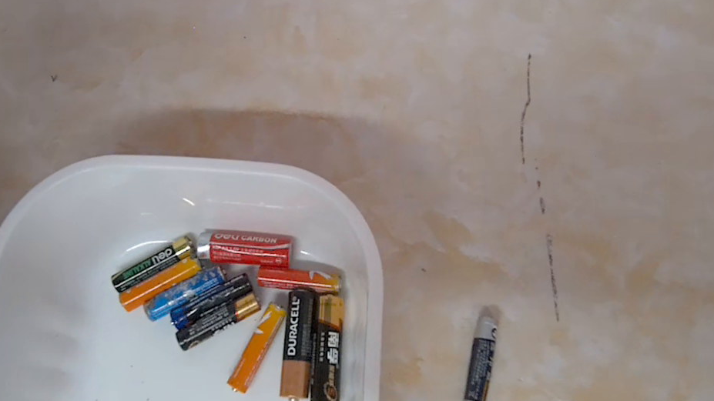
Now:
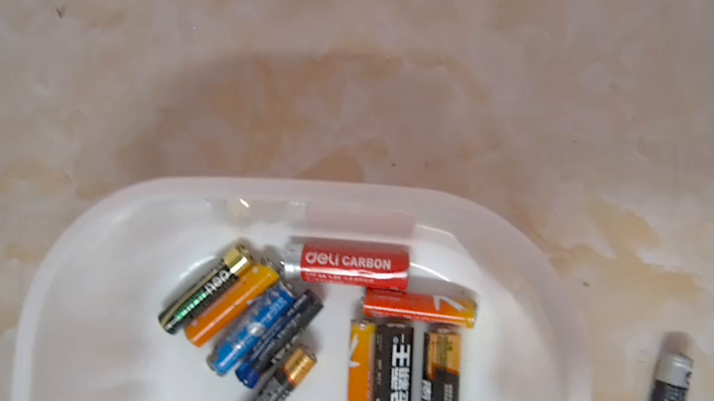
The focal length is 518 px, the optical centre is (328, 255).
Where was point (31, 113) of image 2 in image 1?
[20, 144]
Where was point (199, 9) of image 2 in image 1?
[154, 80]
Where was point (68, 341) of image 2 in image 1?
[23, 274]
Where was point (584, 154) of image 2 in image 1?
[422, 180]
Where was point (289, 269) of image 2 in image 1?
[200, 251]
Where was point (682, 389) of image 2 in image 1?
[489, 341]
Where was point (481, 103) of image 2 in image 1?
[350, 145]
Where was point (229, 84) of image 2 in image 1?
[171, 128]
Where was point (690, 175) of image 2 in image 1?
[495, 195]
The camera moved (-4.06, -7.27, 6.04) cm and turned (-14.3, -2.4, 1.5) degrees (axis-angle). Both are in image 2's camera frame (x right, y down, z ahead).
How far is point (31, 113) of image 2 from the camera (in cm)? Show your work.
In image 1: (20, 144)
Lens distortion: small, but non-square pixels can throw off triangulation
Depth by eye ≈ 23.0 cm
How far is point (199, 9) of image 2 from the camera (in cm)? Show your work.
In image 1: (154, 80)
Lens distortion: small, but non-square pixels can throw off triangulation
Depth by eye ≈ 22.6 cm
